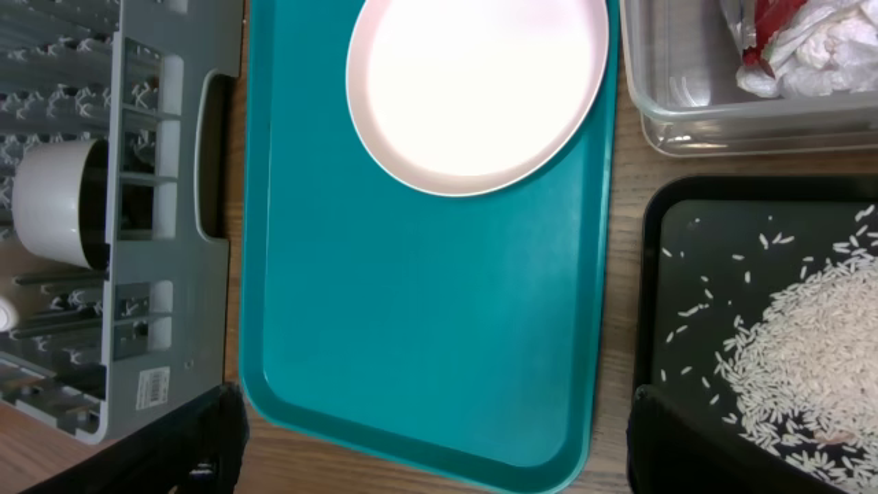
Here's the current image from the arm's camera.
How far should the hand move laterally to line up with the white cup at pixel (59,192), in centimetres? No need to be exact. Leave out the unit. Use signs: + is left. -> +30
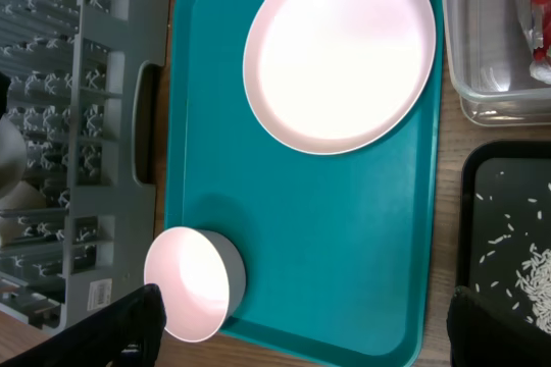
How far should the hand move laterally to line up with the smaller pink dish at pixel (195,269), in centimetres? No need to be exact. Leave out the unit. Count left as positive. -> +13
